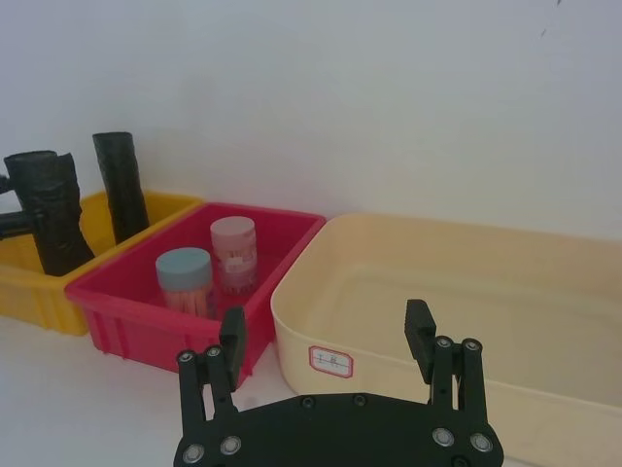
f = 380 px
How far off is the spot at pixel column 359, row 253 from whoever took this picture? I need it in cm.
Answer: Close to 48.4 centimeters.
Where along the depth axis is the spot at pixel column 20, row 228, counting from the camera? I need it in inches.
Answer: The depth is 15.0 inches.
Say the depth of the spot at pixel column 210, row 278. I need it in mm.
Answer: Roughly 358 millimeters from the viewpoint.
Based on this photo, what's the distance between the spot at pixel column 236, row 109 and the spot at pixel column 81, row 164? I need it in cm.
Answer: Straight line: 30.6 centimeters.
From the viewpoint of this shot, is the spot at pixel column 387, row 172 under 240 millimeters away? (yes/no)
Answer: No.
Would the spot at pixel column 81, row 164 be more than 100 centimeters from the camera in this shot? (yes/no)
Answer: No.
